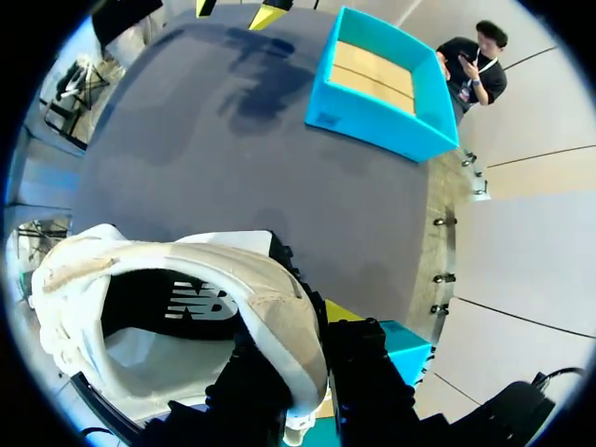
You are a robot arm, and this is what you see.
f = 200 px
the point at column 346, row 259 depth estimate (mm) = 390
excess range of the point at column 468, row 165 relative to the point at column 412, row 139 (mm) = 1214
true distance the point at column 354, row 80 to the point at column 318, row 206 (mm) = 350
